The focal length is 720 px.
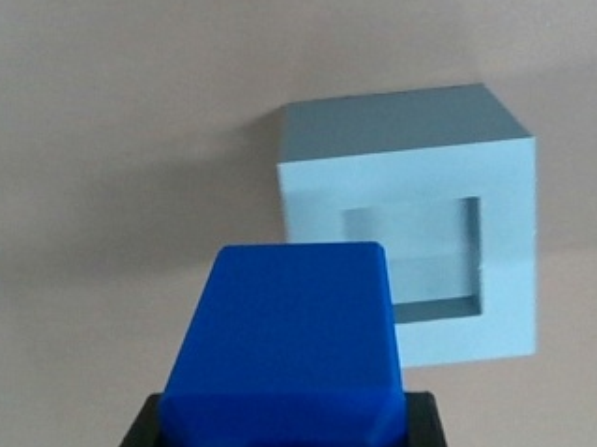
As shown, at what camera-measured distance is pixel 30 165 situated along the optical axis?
1.109ft

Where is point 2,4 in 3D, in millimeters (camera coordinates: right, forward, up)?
(-127, 309, 94)

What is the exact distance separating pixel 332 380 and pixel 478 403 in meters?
0.28

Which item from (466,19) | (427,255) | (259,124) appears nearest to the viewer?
(427,255)

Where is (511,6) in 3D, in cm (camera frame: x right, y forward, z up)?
(9.4, 30.5, 9.5)

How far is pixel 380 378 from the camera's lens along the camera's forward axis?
0.14 meters

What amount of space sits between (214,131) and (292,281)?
0.541ft

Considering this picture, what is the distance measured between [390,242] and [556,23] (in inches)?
5.05

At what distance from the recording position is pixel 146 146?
1.095ft

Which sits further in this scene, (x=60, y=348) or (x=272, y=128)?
(x=60, y=348)

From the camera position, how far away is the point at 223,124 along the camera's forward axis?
1.078ft

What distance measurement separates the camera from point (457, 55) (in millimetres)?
314

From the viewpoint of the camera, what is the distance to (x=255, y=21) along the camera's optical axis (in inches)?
12.19

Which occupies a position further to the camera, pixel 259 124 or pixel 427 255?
pixel 259 124

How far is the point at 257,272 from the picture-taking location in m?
0.18

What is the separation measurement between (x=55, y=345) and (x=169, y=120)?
5.27 inches

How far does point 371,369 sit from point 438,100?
0.608 feet

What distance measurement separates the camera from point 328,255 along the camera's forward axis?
0.19 metres

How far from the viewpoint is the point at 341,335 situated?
153 millimetres

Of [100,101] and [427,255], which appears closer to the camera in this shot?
[427,255]

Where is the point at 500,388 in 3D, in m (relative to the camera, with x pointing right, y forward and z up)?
(0.107, 0.384, -0.087)

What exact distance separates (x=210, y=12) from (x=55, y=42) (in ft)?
0.23

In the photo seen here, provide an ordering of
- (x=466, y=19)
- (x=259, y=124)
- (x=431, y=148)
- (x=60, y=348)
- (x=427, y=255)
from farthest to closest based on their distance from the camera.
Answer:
(x=60, y=348)
(x=259, y=124)
(x=466, y=19)
(x=427, y=255)
(x=431, y=148)
